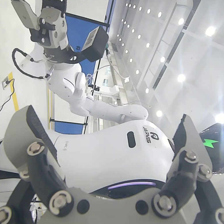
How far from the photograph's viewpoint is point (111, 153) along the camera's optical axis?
1.453 feet

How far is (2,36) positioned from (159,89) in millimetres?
6139

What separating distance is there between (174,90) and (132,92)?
8.201 ft

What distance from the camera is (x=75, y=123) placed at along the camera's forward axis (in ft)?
13.931

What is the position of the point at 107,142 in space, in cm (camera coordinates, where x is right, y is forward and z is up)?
(-1.5, 47.6, -10.4)

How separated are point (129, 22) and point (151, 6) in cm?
177.4

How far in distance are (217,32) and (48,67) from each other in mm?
5251

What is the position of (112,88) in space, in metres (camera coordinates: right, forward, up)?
(0.000, 7.138, 1.191)

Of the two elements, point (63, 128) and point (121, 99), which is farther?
point (121, 99)

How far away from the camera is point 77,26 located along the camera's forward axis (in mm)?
2697

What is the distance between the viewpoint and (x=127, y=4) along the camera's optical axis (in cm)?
741.2

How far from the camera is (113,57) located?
27.363ft

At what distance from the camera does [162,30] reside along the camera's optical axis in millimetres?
5704

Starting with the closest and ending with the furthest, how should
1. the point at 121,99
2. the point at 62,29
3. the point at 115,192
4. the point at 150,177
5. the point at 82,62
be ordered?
the point at 62,29, the point at 150,177, the point at 115,192, the point at 82,62, the point at 121,99

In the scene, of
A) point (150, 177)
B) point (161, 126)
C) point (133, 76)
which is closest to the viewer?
point (150, 177)

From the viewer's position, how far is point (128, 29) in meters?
8.132

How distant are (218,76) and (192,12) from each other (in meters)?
2.620

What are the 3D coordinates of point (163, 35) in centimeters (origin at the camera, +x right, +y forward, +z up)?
(220.8, 578.9, 330.6)

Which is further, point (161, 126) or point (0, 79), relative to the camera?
point (161, 126)

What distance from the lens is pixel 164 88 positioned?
5.751m

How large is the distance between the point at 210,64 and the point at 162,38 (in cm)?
260.7

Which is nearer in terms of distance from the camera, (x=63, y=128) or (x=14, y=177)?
(x=14, y=177)

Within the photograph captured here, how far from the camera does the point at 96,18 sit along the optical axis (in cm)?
263.1
